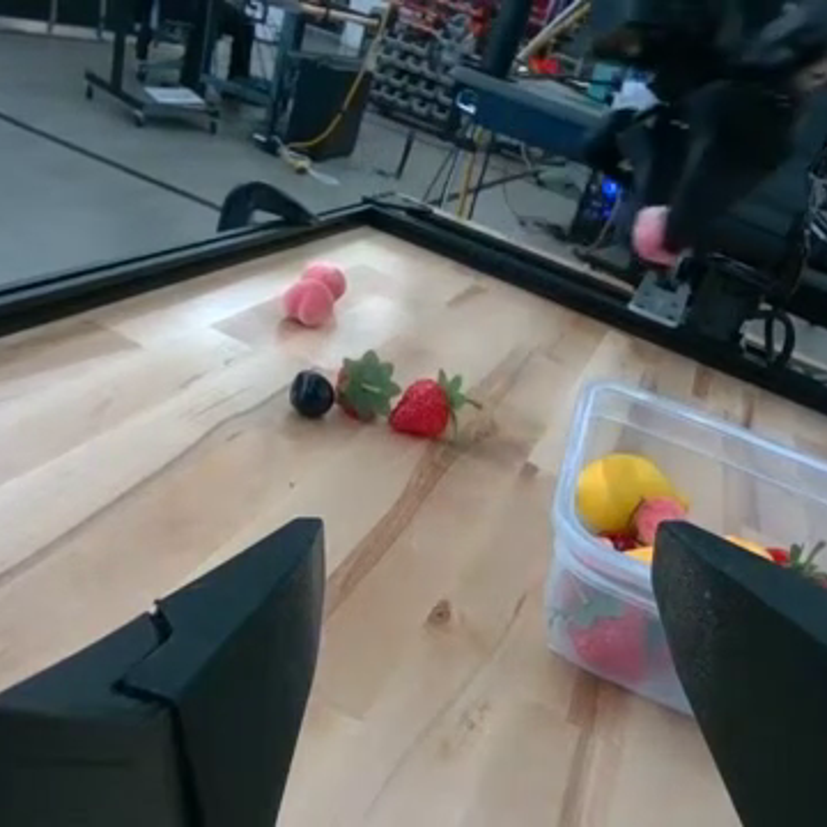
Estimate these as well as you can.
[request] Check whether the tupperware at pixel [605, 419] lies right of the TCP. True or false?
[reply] True
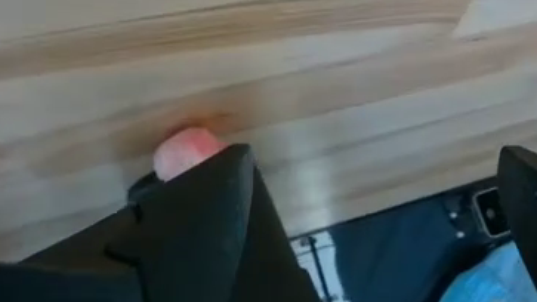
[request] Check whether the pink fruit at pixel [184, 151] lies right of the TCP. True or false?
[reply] False
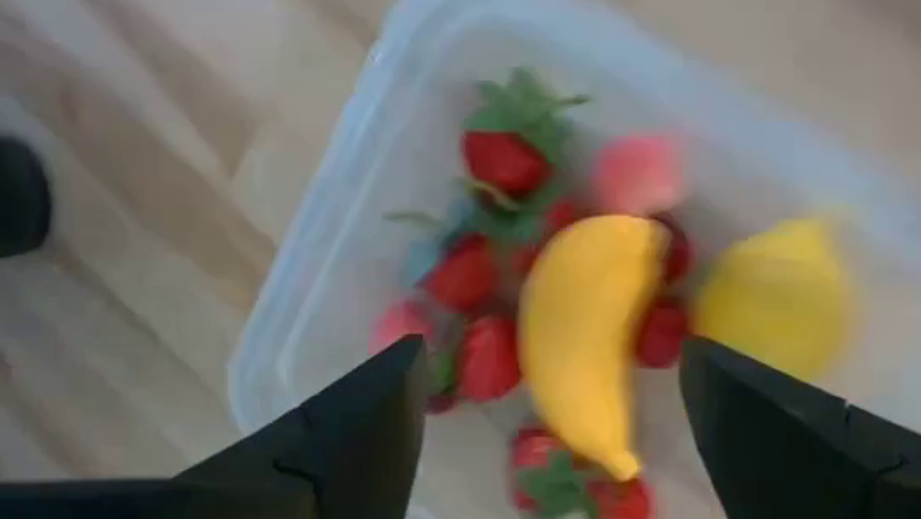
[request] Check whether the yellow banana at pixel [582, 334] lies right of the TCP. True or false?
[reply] True
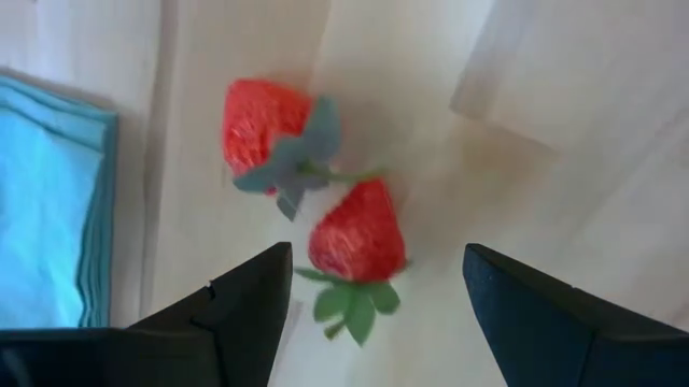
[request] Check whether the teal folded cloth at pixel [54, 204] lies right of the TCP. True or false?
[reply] False
